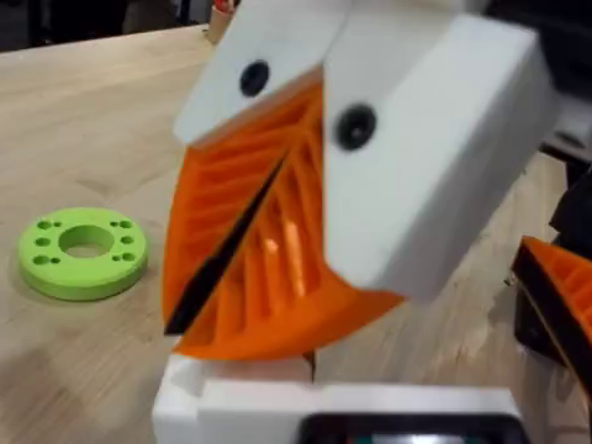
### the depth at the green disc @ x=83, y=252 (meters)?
Maybe 0.359 meters.

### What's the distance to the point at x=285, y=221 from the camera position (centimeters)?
The point at x=285, y=221 sits about 12.8 centimeters away.

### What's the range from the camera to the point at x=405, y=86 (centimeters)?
10.3 centimeters or so.

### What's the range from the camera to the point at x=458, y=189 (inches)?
The camera is 3.9 inches from the point at x=458, y=189.

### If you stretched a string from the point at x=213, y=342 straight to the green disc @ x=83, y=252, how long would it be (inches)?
Close to 10.7 inches.

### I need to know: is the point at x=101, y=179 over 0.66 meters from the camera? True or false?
false

